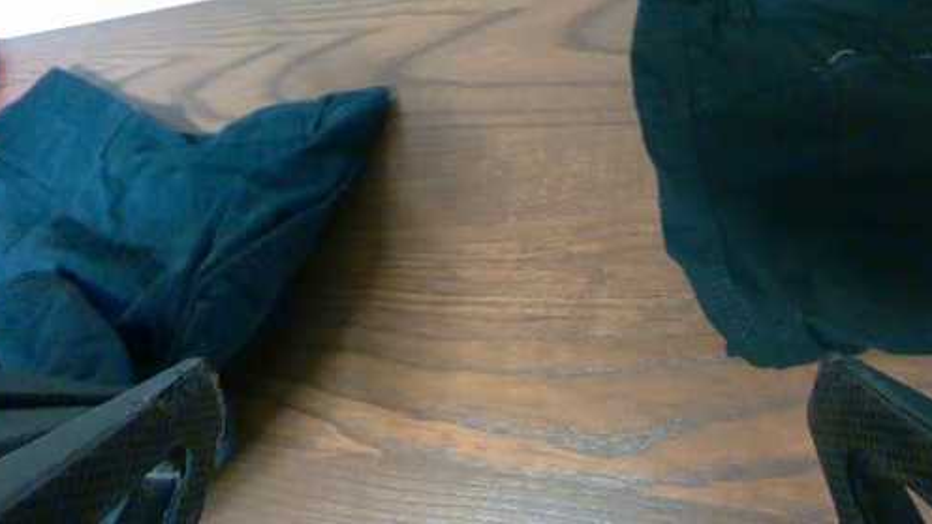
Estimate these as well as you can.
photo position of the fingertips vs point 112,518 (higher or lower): higher
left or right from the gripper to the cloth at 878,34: right
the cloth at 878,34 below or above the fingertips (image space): above
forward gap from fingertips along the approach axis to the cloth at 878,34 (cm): 20.9
